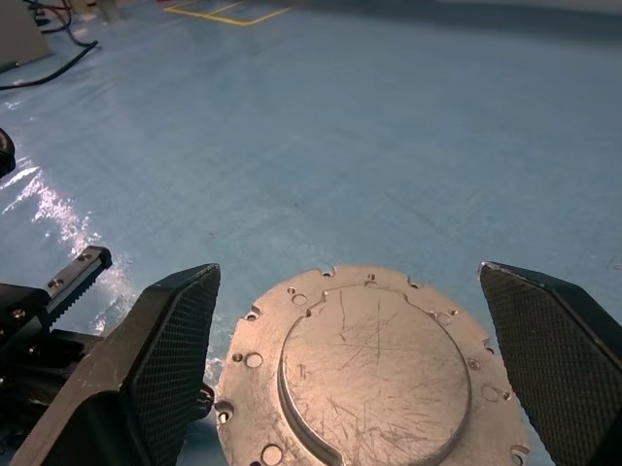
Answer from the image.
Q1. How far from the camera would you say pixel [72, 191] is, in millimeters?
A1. The camera is 311 millimeters from pixel [72, 191].

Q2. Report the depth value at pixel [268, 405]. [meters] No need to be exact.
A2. Depth: 0.09 meters.

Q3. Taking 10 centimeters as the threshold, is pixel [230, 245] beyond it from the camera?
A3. yes

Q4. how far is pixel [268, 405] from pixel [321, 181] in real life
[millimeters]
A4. They're about 206 millimeters apart.

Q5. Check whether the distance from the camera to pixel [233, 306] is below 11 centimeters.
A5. no

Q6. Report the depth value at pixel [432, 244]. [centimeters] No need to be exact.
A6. Close to 22 centimeters.

